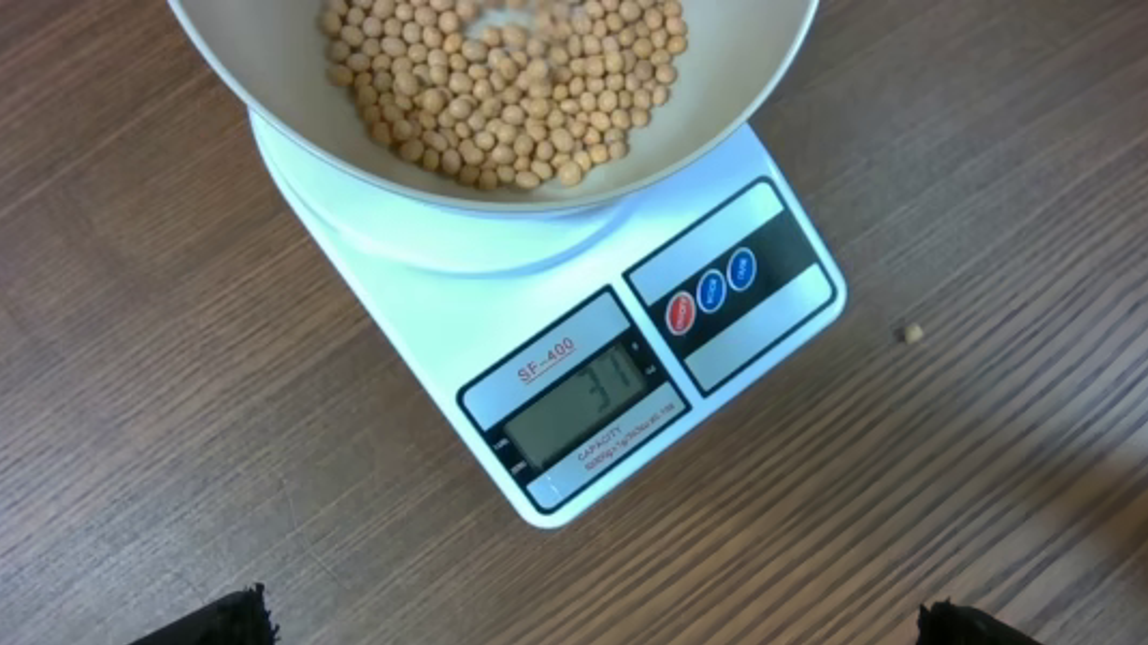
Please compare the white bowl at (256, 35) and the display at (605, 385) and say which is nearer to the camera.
The white bowl, it seems.
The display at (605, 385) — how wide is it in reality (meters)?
The display at (605, 385): about 0.019 meters.
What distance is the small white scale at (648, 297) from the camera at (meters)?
That's 0.252 meters.
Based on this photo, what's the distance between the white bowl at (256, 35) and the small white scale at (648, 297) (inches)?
Around 5.6 inches, point to point.
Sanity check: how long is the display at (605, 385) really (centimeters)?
Approximately 5.1 centimeters.
